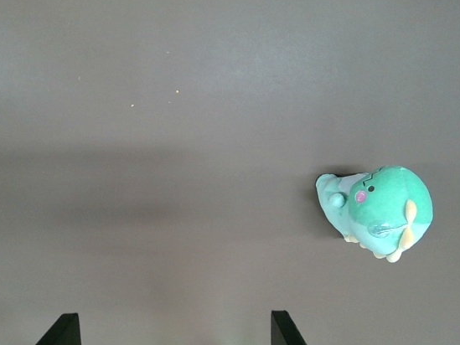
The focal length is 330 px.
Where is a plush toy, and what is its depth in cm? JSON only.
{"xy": [380, 210], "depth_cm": 43.0}
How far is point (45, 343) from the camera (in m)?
0.12
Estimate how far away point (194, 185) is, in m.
0.59
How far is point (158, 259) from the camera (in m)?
0.64
